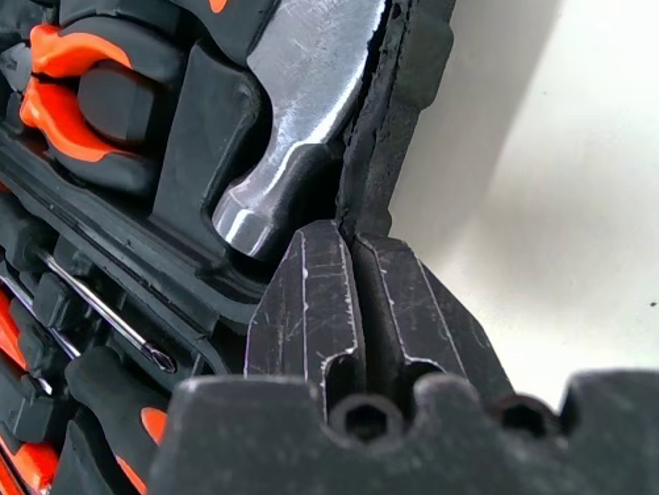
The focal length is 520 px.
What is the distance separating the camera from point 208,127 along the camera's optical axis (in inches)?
4.95

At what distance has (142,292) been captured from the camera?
136 millimetres

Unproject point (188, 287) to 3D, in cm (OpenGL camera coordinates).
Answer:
(-3.4, -0.9, -12.5)

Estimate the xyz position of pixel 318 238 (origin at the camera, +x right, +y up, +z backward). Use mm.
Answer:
(-2, 2, -96)

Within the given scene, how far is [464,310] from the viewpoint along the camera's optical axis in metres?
0.071

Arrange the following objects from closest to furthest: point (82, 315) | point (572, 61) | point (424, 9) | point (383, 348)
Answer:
point (383, 348) < point (424, 9) < point (572, 61) < point (82, 315)

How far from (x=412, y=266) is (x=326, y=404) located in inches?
1.20

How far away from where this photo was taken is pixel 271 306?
7.2 centimetres

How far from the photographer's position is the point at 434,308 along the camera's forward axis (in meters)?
0.071

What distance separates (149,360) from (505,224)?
0.324 feet

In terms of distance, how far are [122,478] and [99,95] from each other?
11.1cm

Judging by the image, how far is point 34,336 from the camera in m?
0.170

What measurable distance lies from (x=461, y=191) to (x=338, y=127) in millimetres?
42

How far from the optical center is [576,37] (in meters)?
0.117

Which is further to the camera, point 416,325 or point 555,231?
point 555,231

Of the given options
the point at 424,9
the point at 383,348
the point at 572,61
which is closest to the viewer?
the point at 383,348

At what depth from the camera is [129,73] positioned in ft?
0.497

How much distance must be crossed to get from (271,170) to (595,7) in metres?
0.080

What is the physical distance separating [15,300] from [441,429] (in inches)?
7.18

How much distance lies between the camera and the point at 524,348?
120 millimetres

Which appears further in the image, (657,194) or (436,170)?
(436,170)

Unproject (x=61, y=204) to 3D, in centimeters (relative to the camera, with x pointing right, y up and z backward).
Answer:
(-8.4, 1.4, -16.0)

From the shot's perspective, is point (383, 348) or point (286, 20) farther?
point (286, 20)
